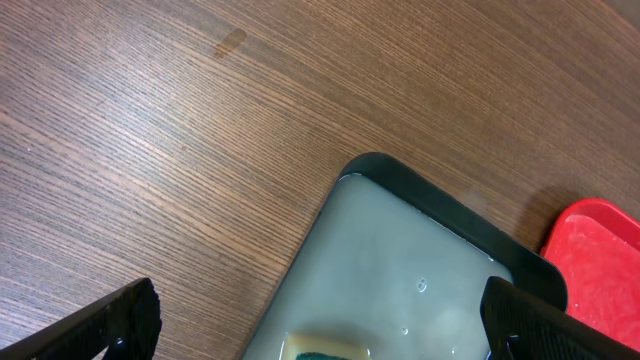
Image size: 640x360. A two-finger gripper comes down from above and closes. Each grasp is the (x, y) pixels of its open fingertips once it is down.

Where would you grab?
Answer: [[437, 241], [457, 189]]

